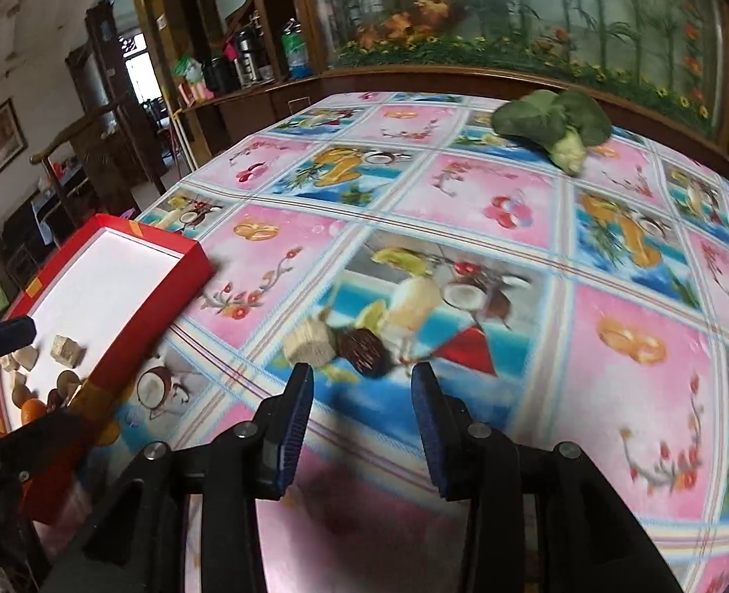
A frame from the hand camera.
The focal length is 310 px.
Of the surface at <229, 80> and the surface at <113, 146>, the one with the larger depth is the surface at <113, 146>.
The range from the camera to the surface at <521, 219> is 21.1cm.
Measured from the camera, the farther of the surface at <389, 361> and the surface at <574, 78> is the surface at <574, 78>.
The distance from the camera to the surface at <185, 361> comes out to 16.7cm.
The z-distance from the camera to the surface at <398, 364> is 14.9cm.
